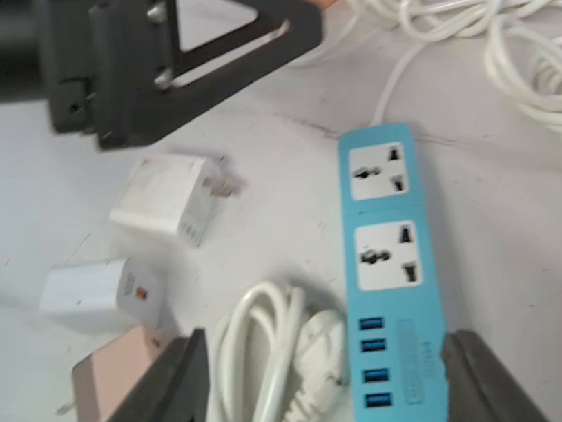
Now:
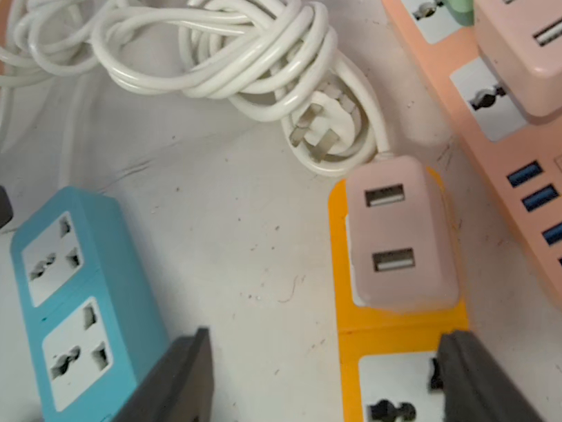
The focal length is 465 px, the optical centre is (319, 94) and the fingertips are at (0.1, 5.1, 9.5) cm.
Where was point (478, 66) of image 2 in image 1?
out of view
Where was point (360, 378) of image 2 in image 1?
out of view
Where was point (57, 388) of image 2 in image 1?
[363, 272]
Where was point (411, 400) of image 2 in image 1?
out of view
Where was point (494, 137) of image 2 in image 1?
out of view
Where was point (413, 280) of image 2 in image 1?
out of view
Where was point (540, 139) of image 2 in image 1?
out of view
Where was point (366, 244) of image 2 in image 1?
out of view
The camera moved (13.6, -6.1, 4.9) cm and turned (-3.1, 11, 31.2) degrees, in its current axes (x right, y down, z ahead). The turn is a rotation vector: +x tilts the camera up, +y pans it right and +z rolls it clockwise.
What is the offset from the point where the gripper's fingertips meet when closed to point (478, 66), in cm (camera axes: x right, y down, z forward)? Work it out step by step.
Match in image 1: out of view, so can't triangulate
Depth: about 19.8 cm
Right of the camera = (x - centre x) * depth / focal length = (478 - 319) * 19.8 / 465 = 6.8 cm
Down from the camera = (y - centre y) * depth / focal length = (66 - 94) * 19.8 / 465 = -1.2 cm
From the fingertips = (right, down, depth) - fingertips = (6.8, -1.2, 19.8) - (0.1, 5.1, 9.5) = (6.7, -6.3, 10.3) cm
Between the fingers? no
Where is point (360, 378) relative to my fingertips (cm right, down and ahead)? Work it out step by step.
Match in image 1: out of view, so can't triangulate
Depth: about 16.9 cm
Right of the camera: about 1.5 cm
Down from the camera: about 9.6 cm
From the fingertips = (right, down, depth) - fingertips = (1.5, 9.6, 16.9) - (0.1, 5.1, 9.5) = (1.4, 4.5, 7.4) cm
Between the fingers? no
